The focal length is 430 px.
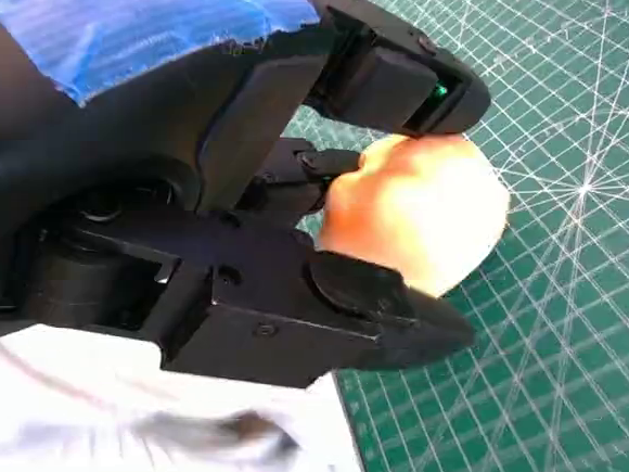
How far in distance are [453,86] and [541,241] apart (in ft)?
0.276

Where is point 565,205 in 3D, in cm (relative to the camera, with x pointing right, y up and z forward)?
(9.6, 1.2, 16.0)

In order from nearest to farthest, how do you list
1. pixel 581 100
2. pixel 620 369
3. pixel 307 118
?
1. pixel 620 369
2. pixel 581 100
3. pixel 307 118

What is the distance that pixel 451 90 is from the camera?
106mm

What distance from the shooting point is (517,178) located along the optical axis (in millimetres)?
177

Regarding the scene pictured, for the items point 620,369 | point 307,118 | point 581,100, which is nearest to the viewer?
point 620,369

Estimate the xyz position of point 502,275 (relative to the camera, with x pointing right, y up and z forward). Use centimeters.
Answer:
(7.3, -1.5, 16.3)

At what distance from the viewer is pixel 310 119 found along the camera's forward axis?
292 millimetres

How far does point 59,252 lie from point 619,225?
0.166 m

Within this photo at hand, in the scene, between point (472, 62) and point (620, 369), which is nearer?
point (620, 369)

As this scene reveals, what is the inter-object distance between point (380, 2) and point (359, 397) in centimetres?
26.6

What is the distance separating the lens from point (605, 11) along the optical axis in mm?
186

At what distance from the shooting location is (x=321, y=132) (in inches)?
10.95

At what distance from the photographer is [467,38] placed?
232 millimetres

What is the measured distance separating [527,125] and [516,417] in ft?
0.398

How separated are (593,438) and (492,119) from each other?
13.7cm

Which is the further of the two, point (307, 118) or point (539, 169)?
point (307, 118)

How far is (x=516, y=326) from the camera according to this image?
15.1 centimetres

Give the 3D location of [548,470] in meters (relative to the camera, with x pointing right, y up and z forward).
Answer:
(0.072, -0.073, 0.127)

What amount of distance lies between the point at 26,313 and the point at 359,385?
0.473ft

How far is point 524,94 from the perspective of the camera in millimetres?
193

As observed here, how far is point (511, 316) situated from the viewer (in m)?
0.154
